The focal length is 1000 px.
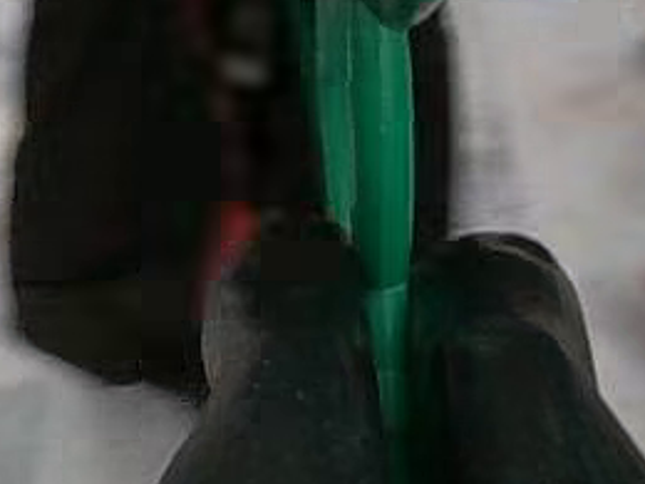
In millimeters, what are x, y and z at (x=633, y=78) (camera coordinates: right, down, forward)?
(317, -166, 1025)

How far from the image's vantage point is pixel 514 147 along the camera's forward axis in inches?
37.90

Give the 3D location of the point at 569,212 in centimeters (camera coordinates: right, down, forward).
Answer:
(23.1, -2.7, 94.1)

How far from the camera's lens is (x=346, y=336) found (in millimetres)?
74

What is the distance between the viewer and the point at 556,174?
3.140 feet

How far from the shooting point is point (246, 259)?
8.6 cm

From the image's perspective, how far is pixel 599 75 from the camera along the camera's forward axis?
1.019 metres

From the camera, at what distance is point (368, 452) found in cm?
6.4

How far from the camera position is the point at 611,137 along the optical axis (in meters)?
0.987

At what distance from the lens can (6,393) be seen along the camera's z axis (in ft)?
2.626

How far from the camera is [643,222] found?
94.8 centimetres

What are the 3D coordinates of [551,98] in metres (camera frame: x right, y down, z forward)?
(0.227, -0.142, 0.996)

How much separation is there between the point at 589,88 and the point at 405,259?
0.972 meters

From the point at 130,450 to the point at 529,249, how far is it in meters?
0.745
